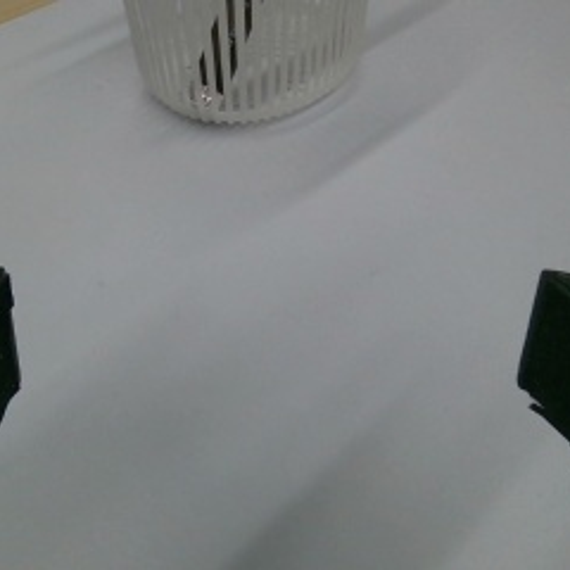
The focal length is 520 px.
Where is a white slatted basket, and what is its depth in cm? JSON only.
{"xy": [241, 58], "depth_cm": 23.1}
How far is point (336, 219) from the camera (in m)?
0.23
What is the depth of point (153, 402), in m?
0.18
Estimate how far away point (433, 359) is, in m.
0.18
